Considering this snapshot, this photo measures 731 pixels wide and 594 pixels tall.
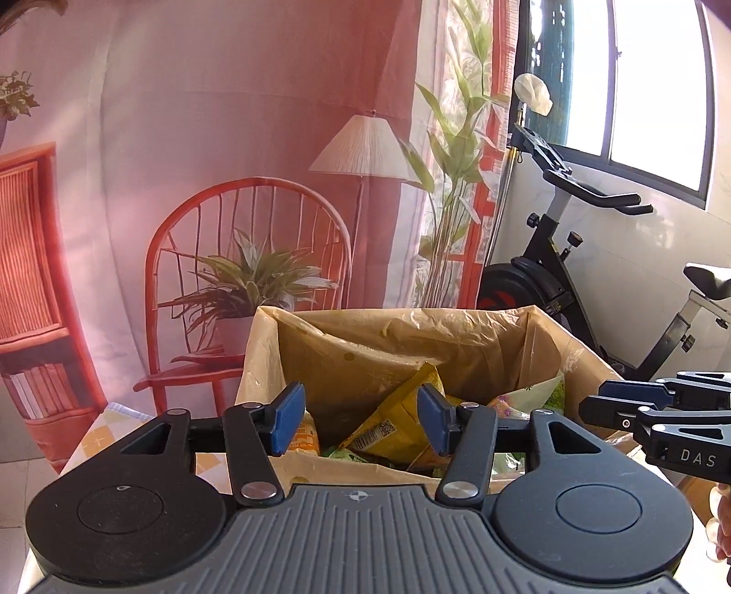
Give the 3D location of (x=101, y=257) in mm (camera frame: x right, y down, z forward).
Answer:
(-389, -80, 406)

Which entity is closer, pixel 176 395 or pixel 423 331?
pixel 423 331

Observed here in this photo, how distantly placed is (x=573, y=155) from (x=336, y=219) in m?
1.214

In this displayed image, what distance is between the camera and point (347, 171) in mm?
604

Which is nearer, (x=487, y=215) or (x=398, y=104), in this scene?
(x=398, y=104)

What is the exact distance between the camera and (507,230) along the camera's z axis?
4.658ft

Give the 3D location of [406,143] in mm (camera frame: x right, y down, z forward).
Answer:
(102, -347, 649)

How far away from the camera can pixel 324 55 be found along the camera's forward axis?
46.6 cm

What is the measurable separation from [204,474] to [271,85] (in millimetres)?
572

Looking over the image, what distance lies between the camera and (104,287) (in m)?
0.428

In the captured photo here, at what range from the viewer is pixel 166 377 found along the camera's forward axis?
1.854 ft

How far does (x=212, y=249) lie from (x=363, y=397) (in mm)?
352

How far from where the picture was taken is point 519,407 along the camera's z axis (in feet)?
0.883

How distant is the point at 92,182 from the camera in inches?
13.85

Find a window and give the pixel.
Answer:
(658, 82)

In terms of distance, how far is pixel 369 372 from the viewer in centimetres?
34.0

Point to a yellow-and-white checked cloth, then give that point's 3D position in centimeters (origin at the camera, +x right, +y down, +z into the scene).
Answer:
(105, 434), at (-36.9, 18.1, 37.4)

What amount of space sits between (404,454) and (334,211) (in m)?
0.468

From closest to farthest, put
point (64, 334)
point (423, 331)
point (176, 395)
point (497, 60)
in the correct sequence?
point (423, 331) → point (64, 334) → point (176, 395) → point (497, 60)
